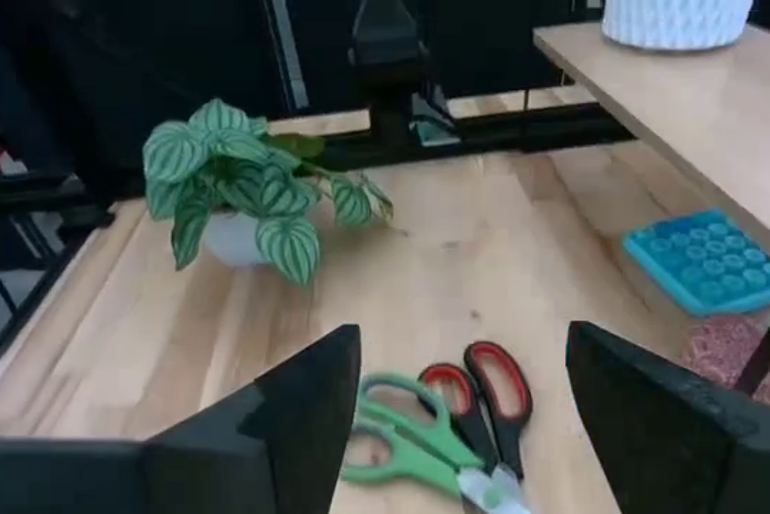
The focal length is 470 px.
Which side of the potted plant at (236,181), right or left as the camera sees it, would you poke so that it slides farther from the speckled pink roll? -> right
Which would a vertical shutter slit moving right-to-left across the frame expose first, the potted plant or the speckled pink roll? -> the speckled pink roll
If you guide a person facing the camera toward the blue moulded tray at (697,255) by clock directions, with 12 straight ahead, is it closer to 9 o'clock or 3 o'clock? -> 9 o'clock
